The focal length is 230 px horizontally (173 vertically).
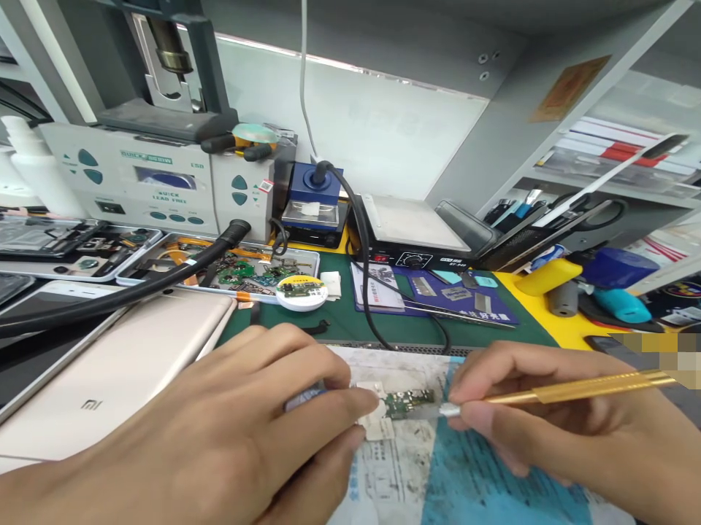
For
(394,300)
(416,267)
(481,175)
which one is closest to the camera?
(394,300)

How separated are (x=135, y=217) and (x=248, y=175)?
0.147 meters

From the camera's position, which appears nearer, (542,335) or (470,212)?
(542,335)

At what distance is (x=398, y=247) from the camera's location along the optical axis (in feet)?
0.977

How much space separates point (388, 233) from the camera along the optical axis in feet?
0.985

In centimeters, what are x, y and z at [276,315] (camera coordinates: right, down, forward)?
(-7.1, 6.7, 21.6)

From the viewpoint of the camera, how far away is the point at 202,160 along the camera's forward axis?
0.200m

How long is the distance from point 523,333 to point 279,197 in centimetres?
36.0

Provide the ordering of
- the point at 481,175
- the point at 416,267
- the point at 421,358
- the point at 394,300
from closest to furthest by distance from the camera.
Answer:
the point at 421,358
the point at 394,300
the point at 416,267
the point at 481,175

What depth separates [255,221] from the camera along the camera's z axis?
25.2 centimetres

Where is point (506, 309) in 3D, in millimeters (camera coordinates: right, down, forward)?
(191, 77, 305)

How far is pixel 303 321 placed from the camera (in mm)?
218

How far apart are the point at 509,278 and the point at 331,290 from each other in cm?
28.9

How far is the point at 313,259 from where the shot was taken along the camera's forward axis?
11.48 inches

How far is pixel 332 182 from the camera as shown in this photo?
321mm

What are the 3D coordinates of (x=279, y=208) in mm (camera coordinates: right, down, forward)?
(-90, -90, 286)

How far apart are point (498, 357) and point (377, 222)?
0.791 ft

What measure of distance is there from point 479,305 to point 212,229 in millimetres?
336

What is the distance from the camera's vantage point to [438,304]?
0.281m

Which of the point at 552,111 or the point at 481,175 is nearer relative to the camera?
the point at 552,111

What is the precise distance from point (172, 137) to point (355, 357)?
28.5 cm

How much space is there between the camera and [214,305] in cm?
19.3

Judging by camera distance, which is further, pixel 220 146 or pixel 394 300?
pixel 394 300
